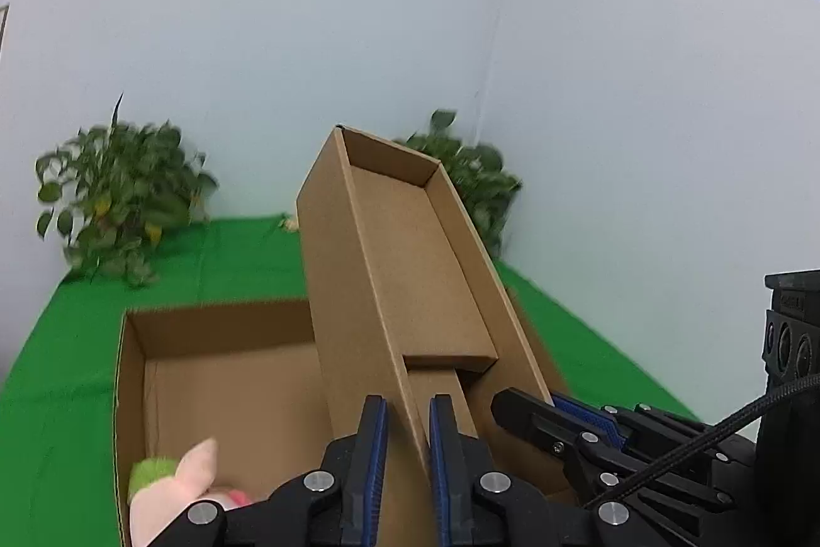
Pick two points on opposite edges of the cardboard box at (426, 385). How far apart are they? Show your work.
True size ≈ 10.9 cm
Edge pixels: (327, 405), (538, 364)
Size in pixels = sqrt((538 - 327)^2 + (405 - 364)^2) = 215 px
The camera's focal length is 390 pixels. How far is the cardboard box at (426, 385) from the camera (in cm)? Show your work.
Distance from the camera = focal length * true size / size in pixels = 390 * 10.9 / 215 = 19.8 cm
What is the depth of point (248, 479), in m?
0.304
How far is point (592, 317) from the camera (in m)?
0.892
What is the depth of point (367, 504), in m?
0.078
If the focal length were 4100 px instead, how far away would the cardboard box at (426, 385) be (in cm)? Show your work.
Distance from the camera = focal length * true size / size in pixels = 4100 * 10.9 / 215 = 207.9 cm
